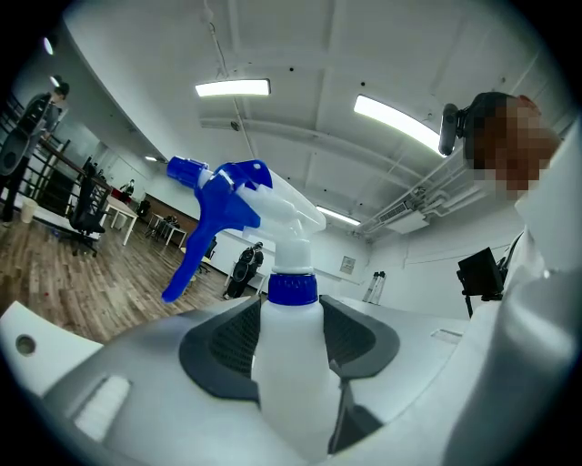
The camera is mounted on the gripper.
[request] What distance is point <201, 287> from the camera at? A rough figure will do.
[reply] 100 inches
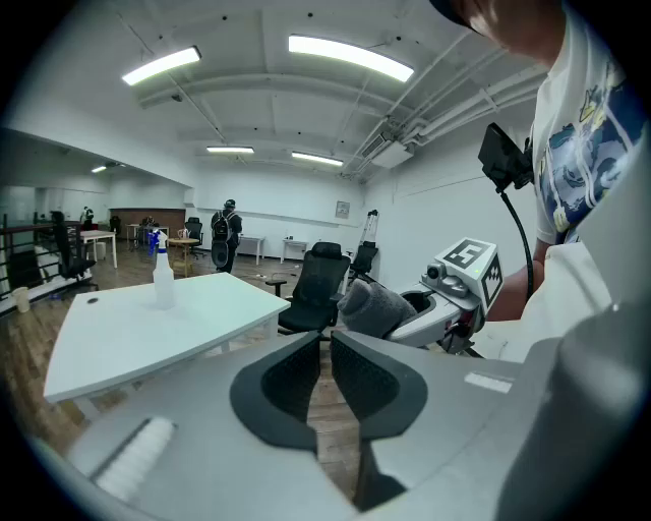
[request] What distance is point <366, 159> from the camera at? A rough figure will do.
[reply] 116 inches
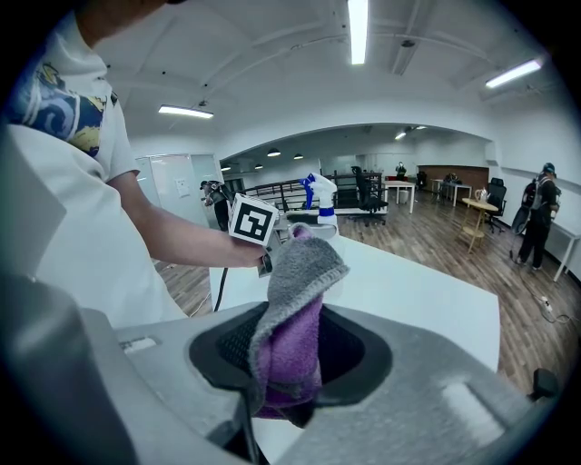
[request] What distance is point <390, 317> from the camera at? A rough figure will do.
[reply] 10 inches
